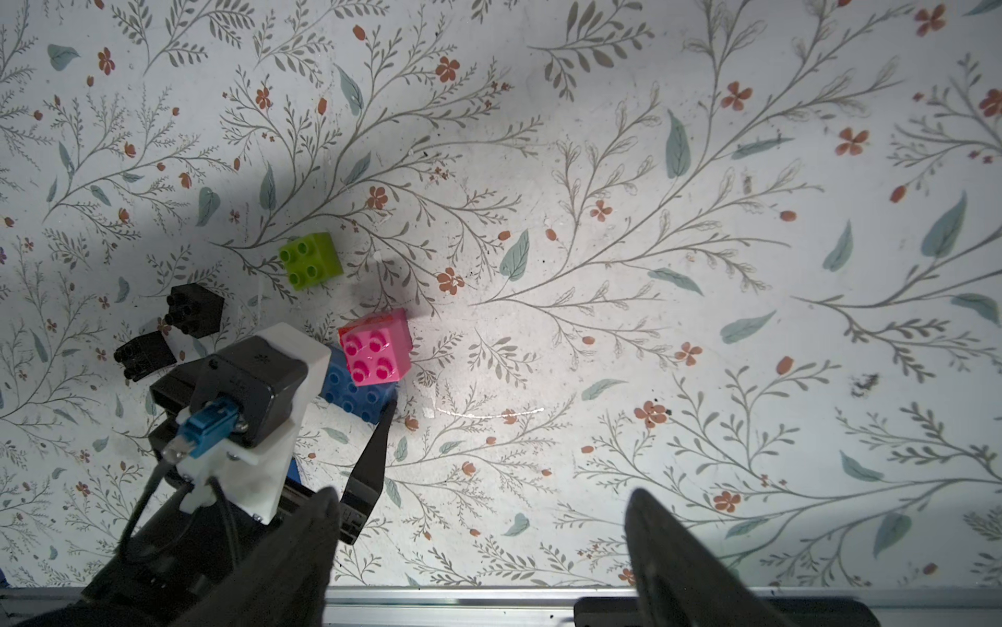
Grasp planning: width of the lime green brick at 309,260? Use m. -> roughly 0.037 m
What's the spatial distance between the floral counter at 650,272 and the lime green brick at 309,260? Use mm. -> roughly 234 mm
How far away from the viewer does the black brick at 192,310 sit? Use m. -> roughly 0.281 m
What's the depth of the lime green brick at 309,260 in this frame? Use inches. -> roughly 9.9 in
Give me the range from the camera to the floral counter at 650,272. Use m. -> roughly 0.223 m
